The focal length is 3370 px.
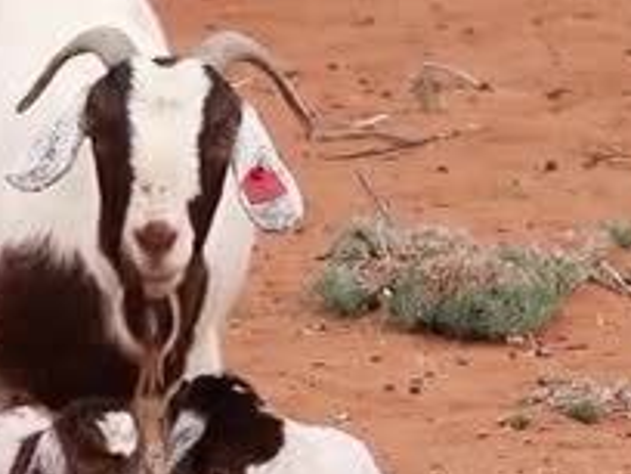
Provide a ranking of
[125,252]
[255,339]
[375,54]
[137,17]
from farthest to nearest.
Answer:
[375,54] → [255,339] → [137,17] → [125,252]

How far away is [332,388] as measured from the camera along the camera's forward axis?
397 inches

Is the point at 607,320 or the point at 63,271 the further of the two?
the point at 607,320

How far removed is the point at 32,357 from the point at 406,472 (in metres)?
1.97

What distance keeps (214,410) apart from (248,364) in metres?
3.14

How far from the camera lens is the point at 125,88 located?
23.4ft

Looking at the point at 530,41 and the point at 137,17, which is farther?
the point at 530,41

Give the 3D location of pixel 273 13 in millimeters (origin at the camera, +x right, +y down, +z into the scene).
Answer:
(-182, -974, 14806)

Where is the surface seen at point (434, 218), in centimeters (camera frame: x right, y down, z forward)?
(42, -7, 1192)

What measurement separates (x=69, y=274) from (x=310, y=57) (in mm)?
6976

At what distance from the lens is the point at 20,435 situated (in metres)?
7.13

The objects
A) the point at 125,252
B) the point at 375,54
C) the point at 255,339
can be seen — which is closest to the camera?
the point at 125,252

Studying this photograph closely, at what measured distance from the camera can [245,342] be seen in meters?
10.6

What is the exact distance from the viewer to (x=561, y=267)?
10984 mm

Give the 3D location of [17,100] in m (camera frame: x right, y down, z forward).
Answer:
(-0.70, -0.32, 7.96)

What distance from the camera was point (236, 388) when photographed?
7205 mm

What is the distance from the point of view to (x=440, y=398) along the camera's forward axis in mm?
10023

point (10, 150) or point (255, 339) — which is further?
point (255, 339)

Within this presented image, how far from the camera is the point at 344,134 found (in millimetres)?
13095

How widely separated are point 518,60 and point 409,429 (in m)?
4.70

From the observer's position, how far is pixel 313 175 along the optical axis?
12.5 meters

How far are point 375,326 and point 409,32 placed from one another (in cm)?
396

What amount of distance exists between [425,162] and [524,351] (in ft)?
7.52
